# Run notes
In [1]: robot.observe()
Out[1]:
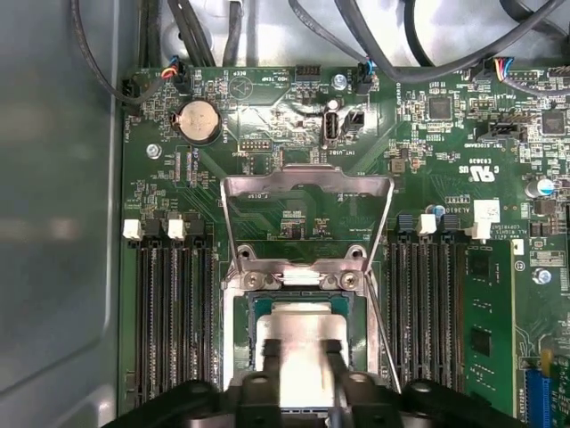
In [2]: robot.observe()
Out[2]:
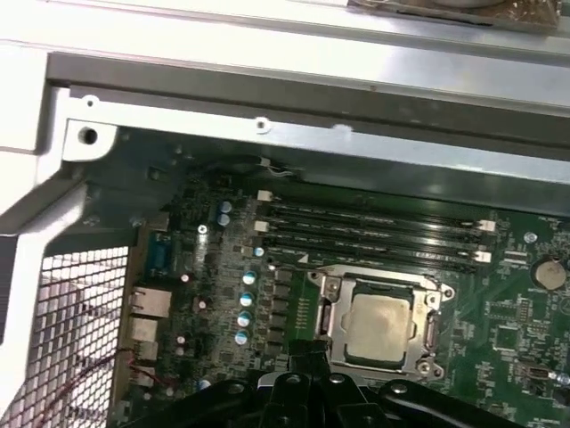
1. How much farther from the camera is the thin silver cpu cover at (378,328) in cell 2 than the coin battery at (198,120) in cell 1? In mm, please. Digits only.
64
